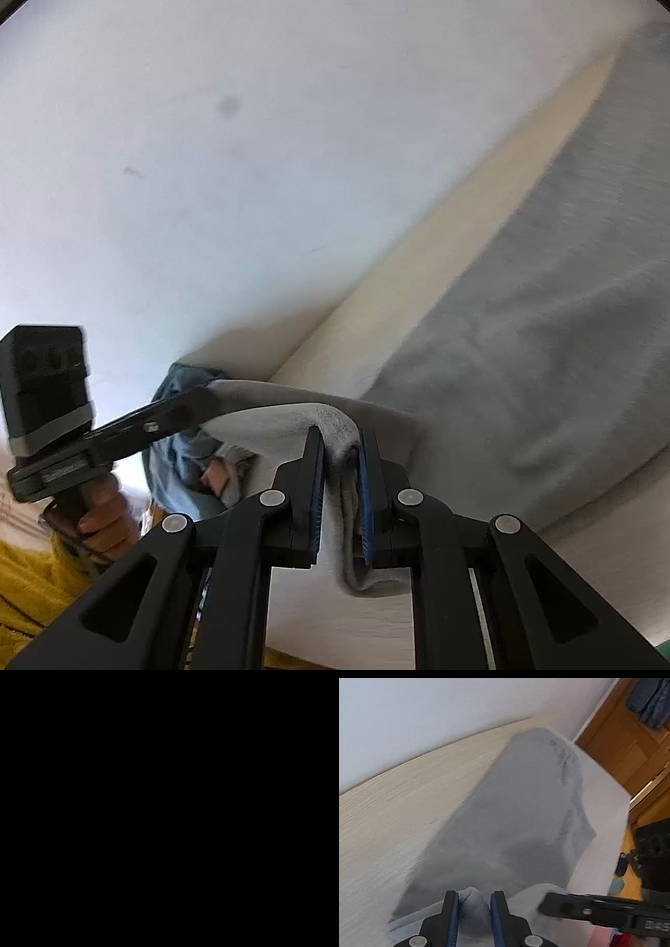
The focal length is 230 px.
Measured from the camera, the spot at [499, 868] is 0.294 metres away.
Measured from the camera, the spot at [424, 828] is 0.281 metres away.
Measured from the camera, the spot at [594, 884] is 0.351 metres away.
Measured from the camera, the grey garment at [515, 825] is 0.352 metres away.
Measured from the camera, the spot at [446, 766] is 0.365 metres away.
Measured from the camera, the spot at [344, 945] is 0.159 metres away.
